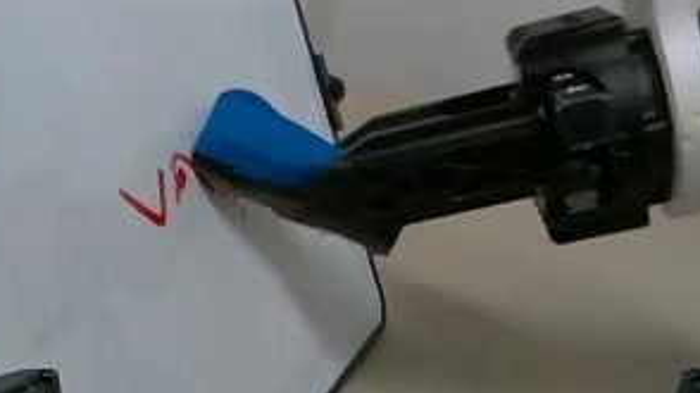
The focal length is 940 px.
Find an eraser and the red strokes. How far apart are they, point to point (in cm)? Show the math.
Eraser: pixel (258, 139), depth: about 27.6 cm
Red strokes: pixel (160, 217), depth: about 26.0 cm
Offset in the image plane: about 3.7 cm
Depth offset = 27.6 - 26.0 = 1.6 cm
Total distance = sqrt(offset in the image plane^2 + depth offset^2) = sqrt(3.7^2 + 1.6^2) = 4.0 cm
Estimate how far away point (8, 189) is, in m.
0.209
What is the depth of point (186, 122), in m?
0.281
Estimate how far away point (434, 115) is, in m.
0.274
